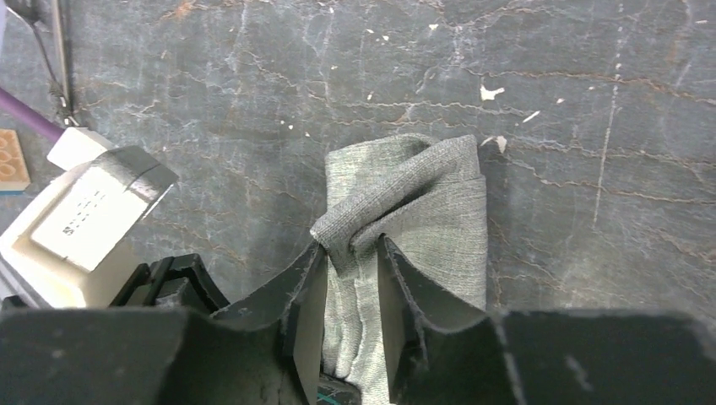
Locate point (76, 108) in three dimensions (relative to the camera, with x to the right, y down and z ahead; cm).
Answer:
(-26.0, -8.9, 33.6)

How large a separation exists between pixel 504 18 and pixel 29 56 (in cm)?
45.2

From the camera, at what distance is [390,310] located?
0.321 feet

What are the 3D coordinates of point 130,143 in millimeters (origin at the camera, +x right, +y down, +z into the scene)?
(-188, -51, 302)

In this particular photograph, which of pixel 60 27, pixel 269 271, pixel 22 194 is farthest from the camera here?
pixel 22 194

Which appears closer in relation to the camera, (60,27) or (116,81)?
(116,81)

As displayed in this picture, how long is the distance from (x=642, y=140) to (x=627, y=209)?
29mm

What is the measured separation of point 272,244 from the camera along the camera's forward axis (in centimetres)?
24.0

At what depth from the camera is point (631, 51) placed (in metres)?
0.151

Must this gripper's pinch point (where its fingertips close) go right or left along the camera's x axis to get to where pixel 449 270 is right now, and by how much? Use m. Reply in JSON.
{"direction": "right", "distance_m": 0.045}

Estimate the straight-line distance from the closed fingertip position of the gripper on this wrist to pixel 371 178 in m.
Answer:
0.043

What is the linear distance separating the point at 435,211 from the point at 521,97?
69mm

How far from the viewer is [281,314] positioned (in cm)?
7.4

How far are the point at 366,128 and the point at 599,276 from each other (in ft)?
0.440

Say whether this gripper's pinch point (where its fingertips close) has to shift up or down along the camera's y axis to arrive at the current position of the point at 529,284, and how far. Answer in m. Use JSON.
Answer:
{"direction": "down", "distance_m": 0.022}

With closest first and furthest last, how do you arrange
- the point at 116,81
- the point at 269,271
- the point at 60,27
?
the point at 269,271, the point at 116,81, the point at 60,27

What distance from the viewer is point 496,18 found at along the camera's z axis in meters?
0.174

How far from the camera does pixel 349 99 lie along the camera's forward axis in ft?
0.691

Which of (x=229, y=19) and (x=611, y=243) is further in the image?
(x=229, y=19)

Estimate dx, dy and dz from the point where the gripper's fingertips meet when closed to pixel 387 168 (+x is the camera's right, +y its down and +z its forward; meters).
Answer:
(0.017, -0.034, 0.027)

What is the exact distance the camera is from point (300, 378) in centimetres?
7.7

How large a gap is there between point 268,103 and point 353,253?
132mm

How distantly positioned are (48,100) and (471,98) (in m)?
0.406

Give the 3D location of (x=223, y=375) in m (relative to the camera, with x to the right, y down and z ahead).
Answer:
(-0.016, 0.020, 0.043)

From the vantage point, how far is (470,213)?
0.167 meters

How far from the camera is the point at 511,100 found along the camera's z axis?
17.3 cm

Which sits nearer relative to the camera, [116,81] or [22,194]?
[116,81]
